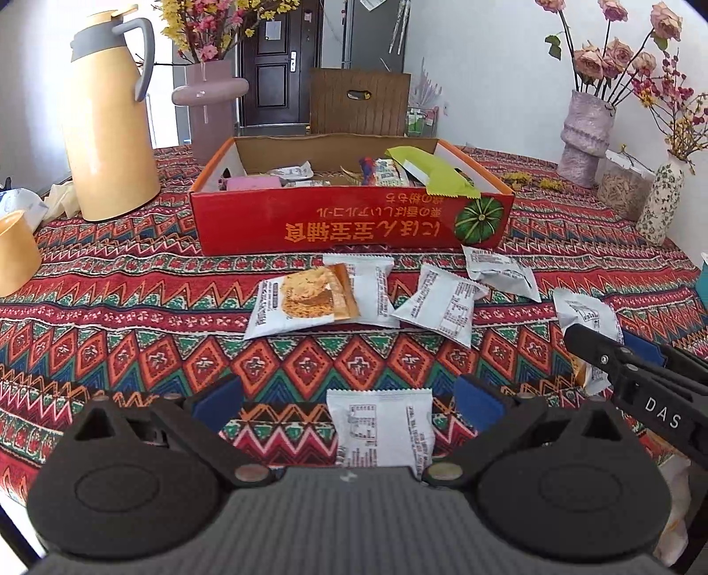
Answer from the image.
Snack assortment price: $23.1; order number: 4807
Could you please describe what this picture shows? An open black gripper reaches over a table with a colourful patterned cloth, where several wrapped packets lie in front of a red box, with a cream jug and vases of flowers around it.
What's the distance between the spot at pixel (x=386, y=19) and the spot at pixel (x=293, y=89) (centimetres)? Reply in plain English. That's roughly 215.4 cm.
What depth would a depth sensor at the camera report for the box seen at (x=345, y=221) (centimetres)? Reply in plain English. About 30.5 cm from the camera.
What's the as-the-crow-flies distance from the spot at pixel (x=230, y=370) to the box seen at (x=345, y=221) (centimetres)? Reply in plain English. Close to 17.2 cm.
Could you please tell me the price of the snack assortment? $23.1
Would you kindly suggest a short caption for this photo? Robot gripper over a table of snack packets
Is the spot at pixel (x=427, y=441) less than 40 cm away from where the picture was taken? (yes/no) yes
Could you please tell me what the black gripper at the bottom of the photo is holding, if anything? Nothing, its jaws are open
